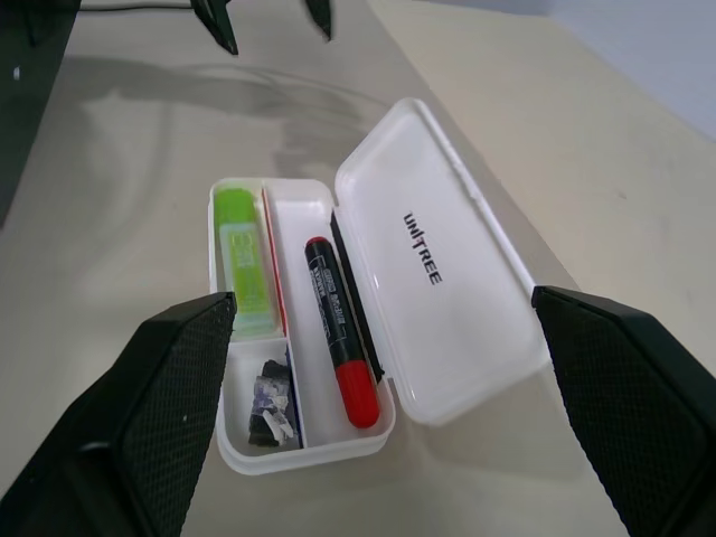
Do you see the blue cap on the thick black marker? The thick black marker's cap is red, not blue.
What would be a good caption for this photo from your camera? An open white case of stationery lies on a pale surface between dark gripper fingers.
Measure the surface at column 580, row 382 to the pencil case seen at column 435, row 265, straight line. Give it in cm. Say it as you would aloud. Sixteen centimetres.
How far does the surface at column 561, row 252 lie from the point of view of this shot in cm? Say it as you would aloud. Thirty-nine centimetres.
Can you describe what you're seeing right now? I see an open white plastic case on a pale surface, holding a black marker with a red cap, a bright green item and a small dark and whitish object, with my black gripper fingers on either side.
